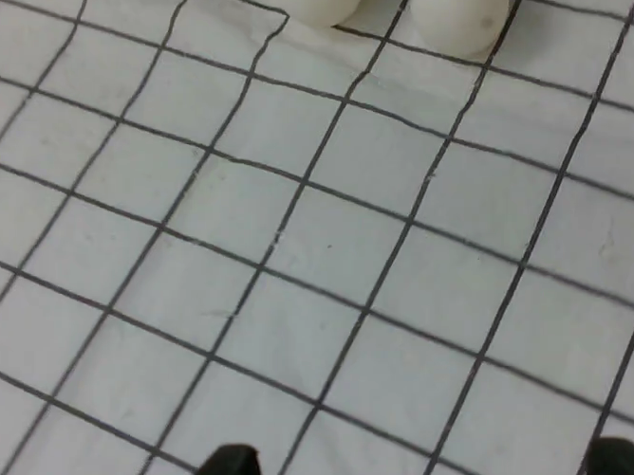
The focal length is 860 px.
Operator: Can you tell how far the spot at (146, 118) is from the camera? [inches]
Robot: The camera is 15.6 inches from the spot at (146, 118).
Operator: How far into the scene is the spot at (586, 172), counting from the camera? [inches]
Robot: About 13.3 inches from the camera.
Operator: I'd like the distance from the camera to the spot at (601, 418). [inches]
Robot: 11.6 inches from the camera.
